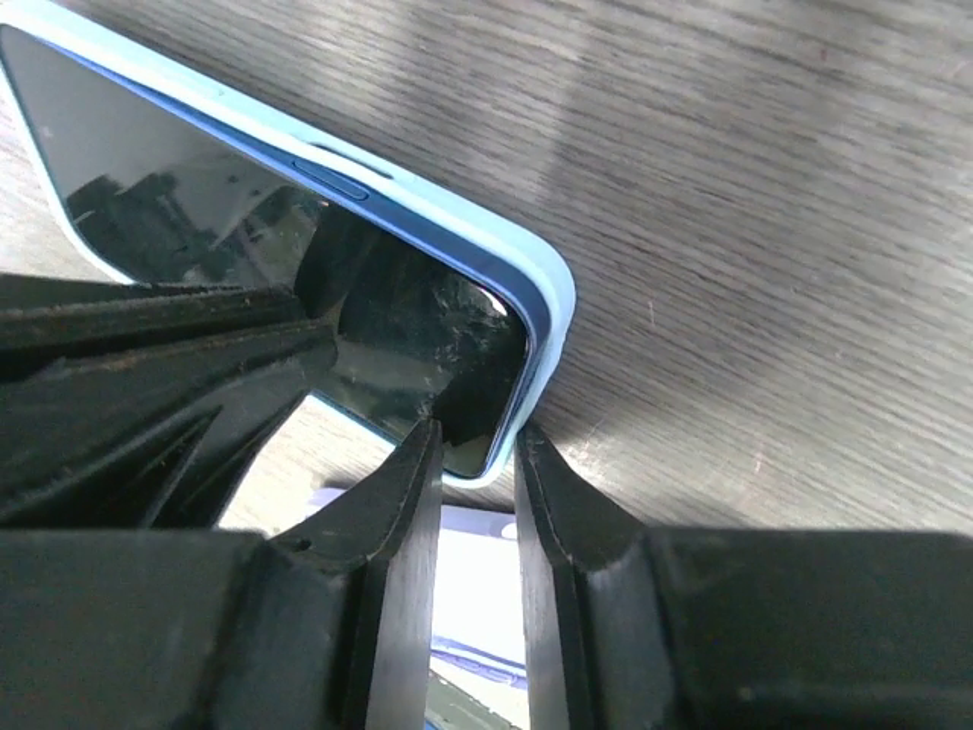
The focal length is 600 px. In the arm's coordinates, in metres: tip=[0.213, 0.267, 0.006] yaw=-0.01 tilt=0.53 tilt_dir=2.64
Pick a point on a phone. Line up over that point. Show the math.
Phone: pixel (180, 181)
Where the gripper would land: (477, 436)
Gap right in the image ~ -0.071 m
Gap up in the image ~ 0.056 m
Image right, in the arm's axes = (cos(yaw), sin(yaw)) = (cos(-0.01), sin(-0.01)) = (1.000, -0.010)
Image up, in the arm's axes = (-sin(yaw), cos(yaw)) = (0.010, 1.000)
Move = gap right * image right + gap up * image up = -0.071 * (1.000, -0.010) + 0.056 * (0.010, 1.000) = (-0.070, 0.057) m
New position = tip + move = (0.213, 0.267) + (-0.070, 0.057) = (0.143, 0.324) m
Distance to move = sqrt((-0.070)**2 + 0.057**2) = 0.090 m
Already lined up (within 0.02 m)? 0.090 >= 0.02, so no
